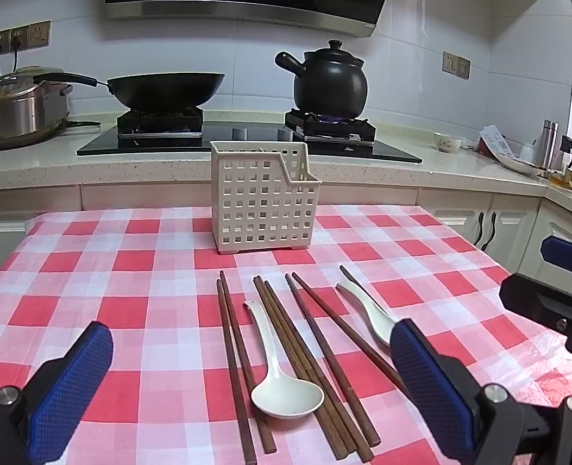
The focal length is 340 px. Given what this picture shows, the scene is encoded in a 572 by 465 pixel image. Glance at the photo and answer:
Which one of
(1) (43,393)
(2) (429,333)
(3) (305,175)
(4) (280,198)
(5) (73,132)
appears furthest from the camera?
(5) (73,132)

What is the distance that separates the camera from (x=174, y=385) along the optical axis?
0.834ft

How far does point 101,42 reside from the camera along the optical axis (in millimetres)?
877

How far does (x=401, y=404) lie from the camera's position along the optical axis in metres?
0.257

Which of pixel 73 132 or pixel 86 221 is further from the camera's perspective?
pixel 73 132

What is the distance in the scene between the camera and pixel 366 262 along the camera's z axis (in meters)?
0.494

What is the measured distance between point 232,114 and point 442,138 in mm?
744

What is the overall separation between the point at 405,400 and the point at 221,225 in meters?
0.317

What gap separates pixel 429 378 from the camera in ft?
0.281

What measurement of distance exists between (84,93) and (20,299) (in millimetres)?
930

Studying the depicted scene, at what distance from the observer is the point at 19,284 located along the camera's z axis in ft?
1.082

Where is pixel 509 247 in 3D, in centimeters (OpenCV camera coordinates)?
(78.0, 5.4, 97.8)

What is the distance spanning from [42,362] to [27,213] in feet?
1.476

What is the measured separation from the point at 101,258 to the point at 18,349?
0.199 meters

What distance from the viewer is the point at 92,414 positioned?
20.6cm

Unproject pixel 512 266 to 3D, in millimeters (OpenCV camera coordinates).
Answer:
(845, 124, 1034)

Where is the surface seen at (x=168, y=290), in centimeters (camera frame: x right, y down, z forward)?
(-13.9, 6.9, 37.7)

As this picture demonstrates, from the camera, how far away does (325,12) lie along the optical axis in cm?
93.6

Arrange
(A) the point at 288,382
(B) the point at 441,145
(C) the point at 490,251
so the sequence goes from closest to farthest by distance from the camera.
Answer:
(A) the point at 288,382 → (C) the point at 490,251 → (B) the point at 441,145

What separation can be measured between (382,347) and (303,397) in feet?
0.387

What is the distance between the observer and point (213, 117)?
3.552 feet

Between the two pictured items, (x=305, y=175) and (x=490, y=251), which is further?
(x=490, y=251)

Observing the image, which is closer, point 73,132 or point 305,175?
point 305,175
